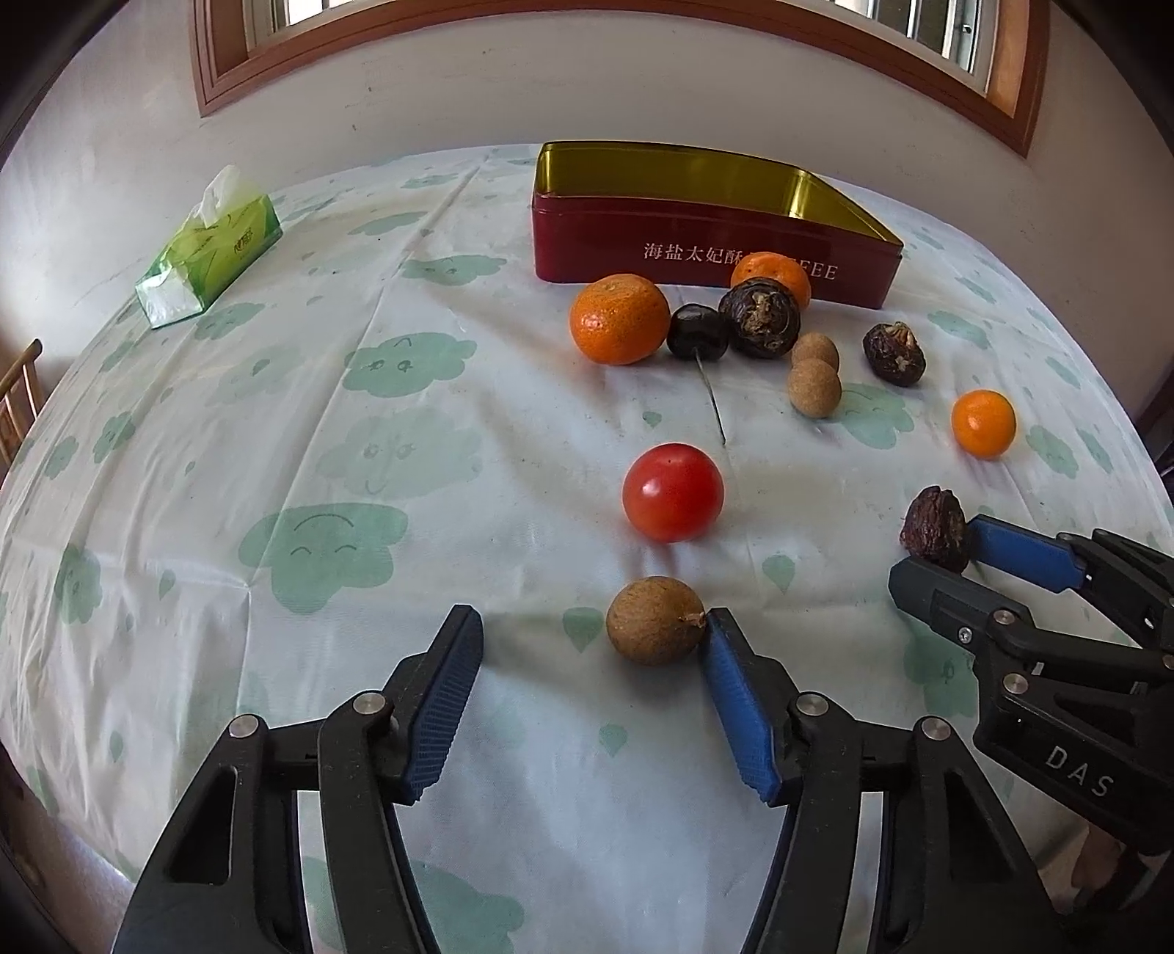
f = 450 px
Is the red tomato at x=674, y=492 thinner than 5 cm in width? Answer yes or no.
yes
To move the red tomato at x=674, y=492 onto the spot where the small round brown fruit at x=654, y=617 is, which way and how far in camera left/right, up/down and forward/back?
left by 0.8 cm, then down by 3.1 cm, then back by 1.7 cm
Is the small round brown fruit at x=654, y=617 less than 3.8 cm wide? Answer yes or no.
yes
